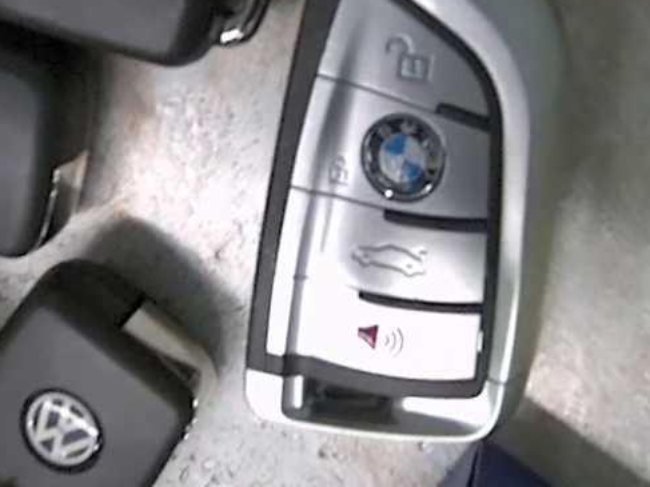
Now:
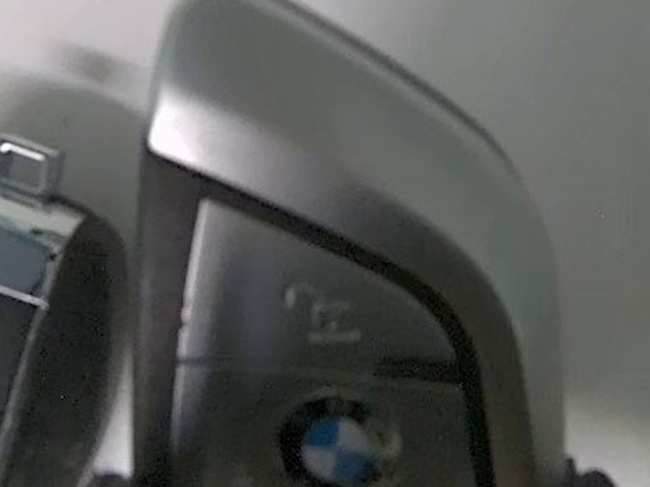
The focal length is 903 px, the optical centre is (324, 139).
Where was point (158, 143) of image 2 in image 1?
moved
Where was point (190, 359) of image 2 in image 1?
moved
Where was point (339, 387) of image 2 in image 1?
moved
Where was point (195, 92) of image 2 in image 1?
moved
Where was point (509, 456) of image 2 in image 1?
moved
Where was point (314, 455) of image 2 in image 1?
moved
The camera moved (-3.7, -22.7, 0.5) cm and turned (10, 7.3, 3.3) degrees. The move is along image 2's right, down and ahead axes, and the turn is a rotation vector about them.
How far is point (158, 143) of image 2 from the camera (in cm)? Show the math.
In image 1: it moved, so can't triangulate
Depth ≈ 7.8 cm
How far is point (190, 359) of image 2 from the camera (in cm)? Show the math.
In image 1: it moved, so can't triangulate
Depth ≈ 7.9 cm
